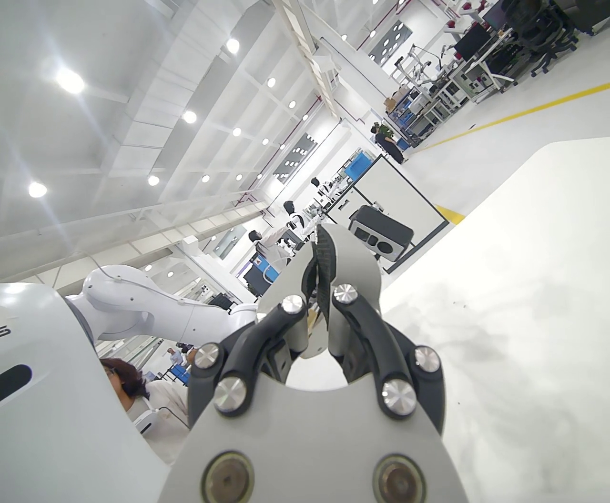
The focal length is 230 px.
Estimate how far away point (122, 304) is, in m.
0.417
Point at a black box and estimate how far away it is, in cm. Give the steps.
Location: (381, 232)
Opposite edges: (349, 217), (405, 250)
Size in pixels = √((405 − 349)² + (250 − 217)²) = 65 px
Actual size ≈ 6.8 cm
Distance from the camera = focal length × actual size / size in pixels = 230 × 6.8 / 65 = 24.1 cm
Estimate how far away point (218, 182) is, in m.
5.289
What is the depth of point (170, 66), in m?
2.681
